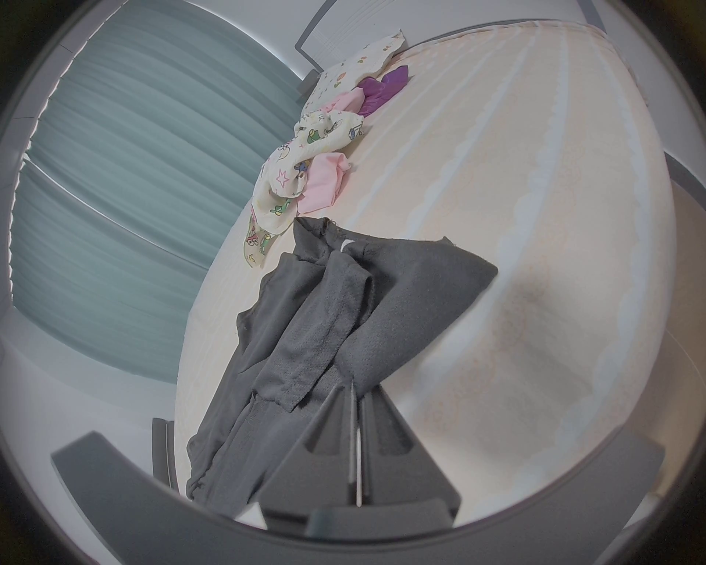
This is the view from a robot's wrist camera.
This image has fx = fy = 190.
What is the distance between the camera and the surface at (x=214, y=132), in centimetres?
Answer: approximately 94.5cm
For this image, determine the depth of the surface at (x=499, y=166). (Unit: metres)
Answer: approximately 0.110m
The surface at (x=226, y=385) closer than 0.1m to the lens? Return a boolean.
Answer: false
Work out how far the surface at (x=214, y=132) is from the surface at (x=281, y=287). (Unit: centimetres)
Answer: approximately 158.2cm
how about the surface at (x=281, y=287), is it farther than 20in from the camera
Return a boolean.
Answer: false
